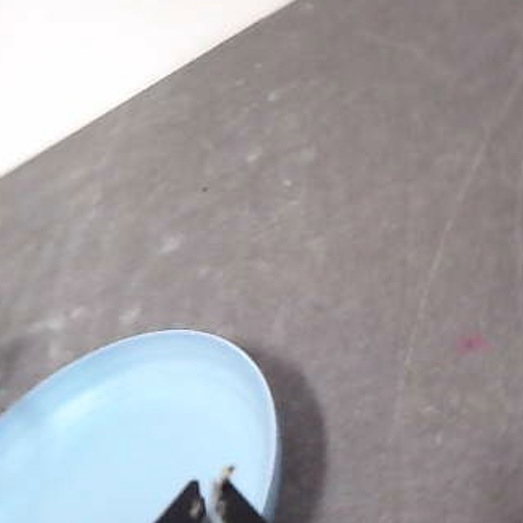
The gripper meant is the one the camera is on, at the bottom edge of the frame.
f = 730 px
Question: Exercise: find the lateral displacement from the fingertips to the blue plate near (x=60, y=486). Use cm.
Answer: left 7.1

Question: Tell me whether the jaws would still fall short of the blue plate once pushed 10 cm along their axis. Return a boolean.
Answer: True

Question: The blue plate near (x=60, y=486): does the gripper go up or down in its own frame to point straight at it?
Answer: down

